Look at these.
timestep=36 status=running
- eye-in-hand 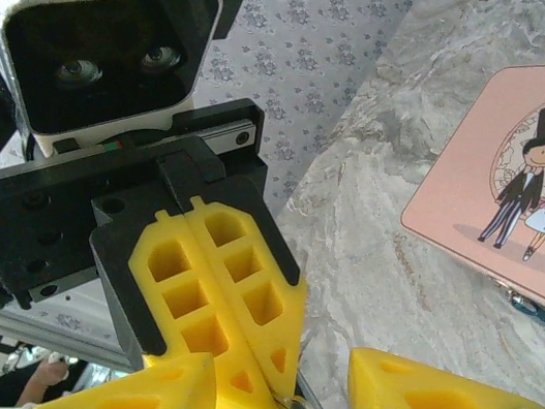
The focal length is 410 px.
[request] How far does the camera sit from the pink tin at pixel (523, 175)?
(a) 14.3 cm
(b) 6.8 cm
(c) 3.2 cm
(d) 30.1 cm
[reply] d
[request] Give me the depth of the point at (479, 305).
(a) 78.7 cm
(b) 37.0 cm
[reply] b
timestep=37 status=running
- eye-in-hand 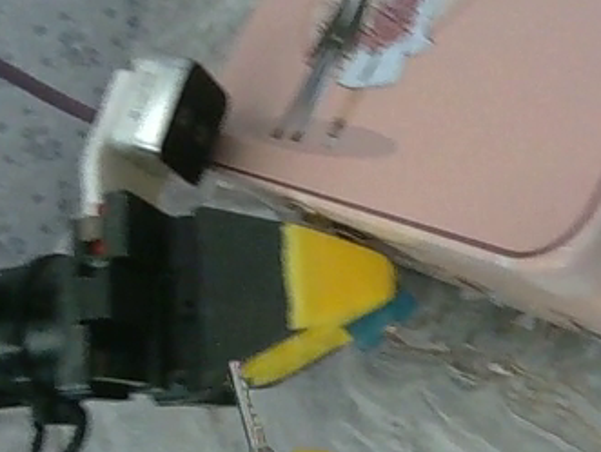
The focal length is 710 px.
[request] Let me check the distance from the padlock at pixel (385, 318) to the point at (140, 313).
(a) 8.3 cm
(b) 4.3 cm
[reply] a
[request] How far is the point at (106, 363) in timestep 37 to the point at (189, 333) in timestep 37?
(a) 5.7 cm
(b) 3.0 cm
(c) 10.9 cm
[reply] b
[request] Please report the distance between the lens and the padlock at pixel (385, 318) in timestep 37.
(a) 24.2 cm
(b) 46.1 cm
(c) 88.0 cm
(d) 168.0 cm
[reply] a
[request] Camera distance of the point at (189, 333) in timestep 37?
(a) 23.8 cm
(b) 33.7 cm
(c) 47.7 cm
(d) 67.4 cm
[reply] a
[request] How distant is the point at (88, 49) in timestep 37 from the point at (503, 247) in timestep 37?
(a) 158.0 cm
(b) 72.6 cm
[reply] b
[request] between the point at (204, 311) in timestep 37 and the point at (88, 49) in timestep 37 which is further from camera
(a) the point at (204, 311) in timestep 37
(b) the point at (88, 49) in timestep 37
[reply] b
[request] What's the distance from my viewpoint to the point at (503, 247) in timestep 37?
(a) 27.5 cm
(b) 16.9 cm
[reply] b
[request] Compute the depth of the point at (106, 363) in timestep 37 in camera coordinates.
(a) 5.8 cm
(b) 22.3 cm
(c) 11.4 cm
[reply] b
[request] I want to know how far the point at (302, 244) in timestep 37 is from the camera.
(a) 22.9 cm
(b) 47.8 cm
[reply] a
